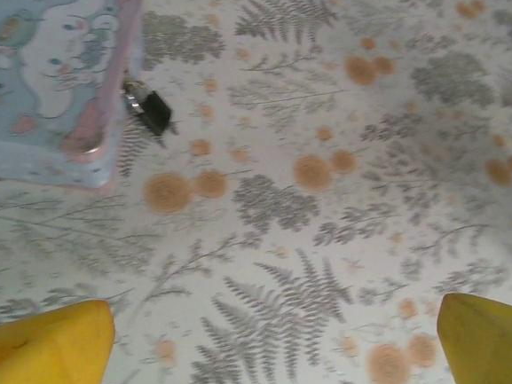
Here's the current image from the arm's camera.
Of the pastel cartoon tin at <48, 73> and the spot at <370, 383>, the more distant from the viewpoint is the spot at <370, 383>.
The scene depth at the small black padlock at <156, 110> is 32.4 centimetres.
When the spot at <151, 262> and the spot at <62, 94> are compared by camera distance, the farther is the spot at <151, 262>.
The spot at <407, 63> is at a depth of 46.7 centimetres.
The camera sees the spot at <76, 216> at a depth of 29.0 centimetres.
The extra depth of the spot at <343, 111> over the spot at <291, 352> is 11.6 centimetres.
The actual distance between the small black padlock at <156, 110> and the pastel cartoon tin at <48, 73> is close to 9.3 centimetres.
